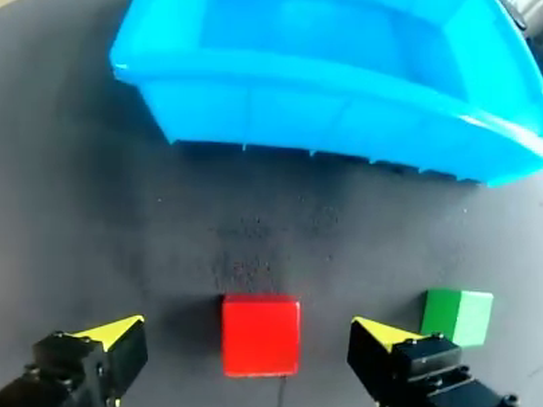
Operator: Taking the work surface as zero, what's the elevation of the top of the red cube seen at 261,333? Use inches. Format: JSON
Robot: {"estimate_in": 1.1}
